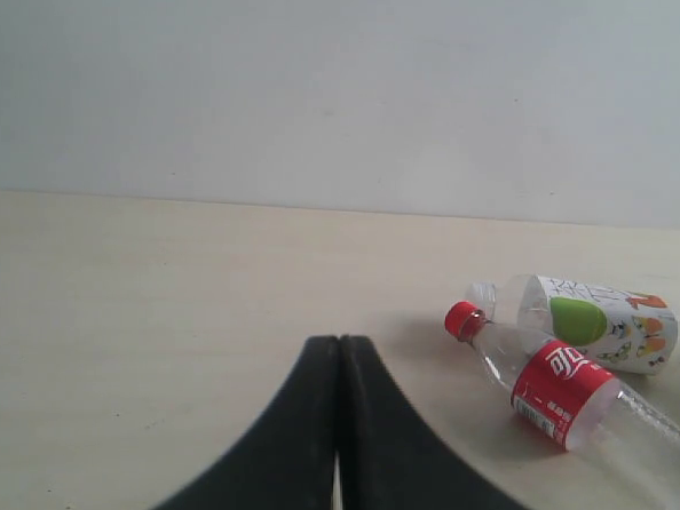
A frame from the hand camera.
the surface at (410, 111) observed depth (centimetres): 66.0
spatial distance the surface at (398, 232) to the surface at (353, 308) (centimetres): 19.1
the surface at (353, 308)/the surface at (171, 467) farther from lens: surface at (353, 308)
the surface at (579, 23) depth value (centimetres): 64.1
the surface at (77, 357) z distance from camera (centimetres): 40.7
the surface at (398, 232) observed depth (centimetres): 68.1
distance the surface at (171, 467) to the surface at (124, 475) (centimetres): 2.5
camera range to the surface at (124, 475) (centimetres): 32.7
